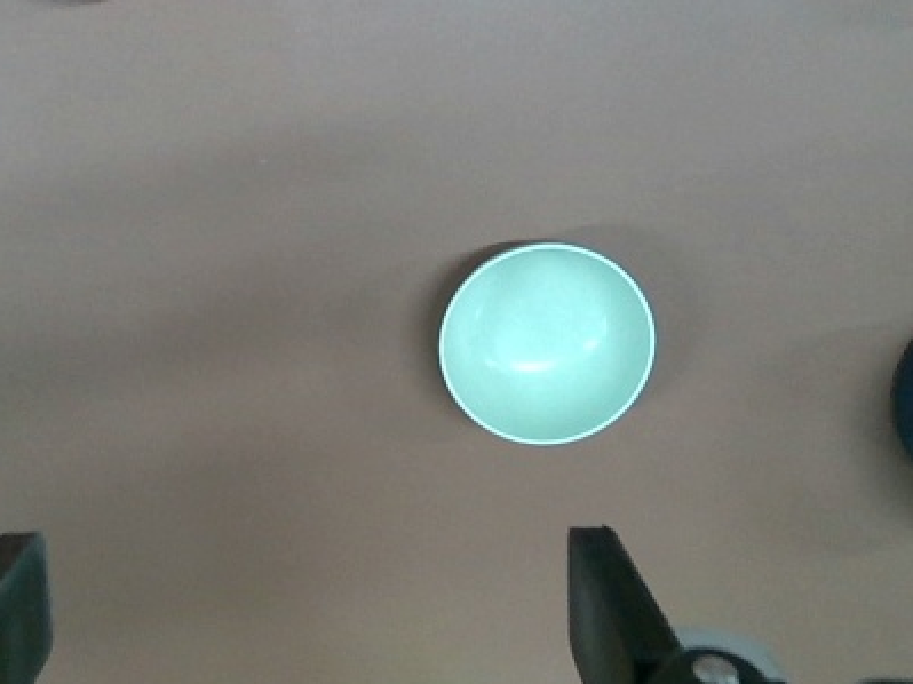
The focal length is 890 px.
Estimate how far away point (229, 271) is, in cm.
60.7
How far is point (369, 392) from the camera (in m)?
0.625
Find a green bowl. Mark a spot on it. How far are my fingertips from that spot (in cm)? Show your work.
Where the fingertips would meet: at (311, 541), depth ~ 16.4 cm
Green bowl: at (550, 323), depth ~ 60.5 cm
Ahead = object depth - fingertip depth = 60.5 - 16.4 = 44.1 cm
Right of the fingertips ~ 13.4 cm
Down from the fingertips ~ 1.2 cm
Distance = sqrt(ahead**2 + right**2 + down**2) = sqrt(44.1**2 + 13.4**2 + 1.2**2) = 46.1 cm
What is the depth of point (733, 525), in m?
0.638
